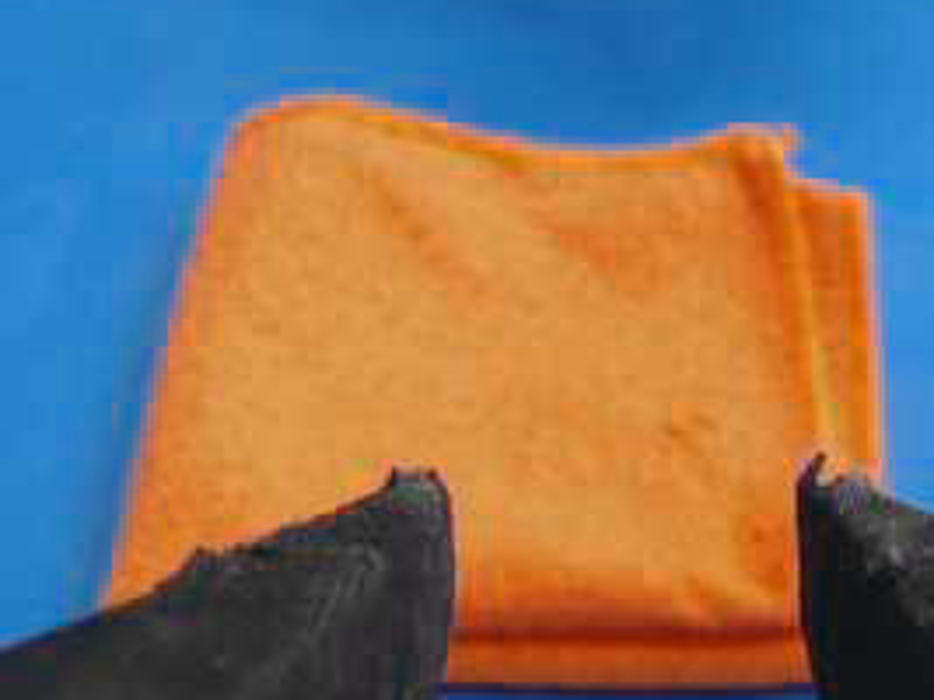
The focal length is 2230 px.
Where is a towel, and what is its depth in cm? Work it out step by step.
Position in the image: (610, 337)
Opposite edges: (159, 373), (878, 423)
Size in pixels = sqrt((878 - 159)^2 + (423 - 373)^2) = 721 px
Actual size: about 14.6 cm
Depth = focal length * actual size / size in pixels = 2230 * 14.6 / 721 = 45.2 cm
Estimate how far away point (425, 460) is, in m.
0.436
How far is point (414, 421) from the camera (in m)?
0.443
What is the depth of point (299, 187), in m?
0.482
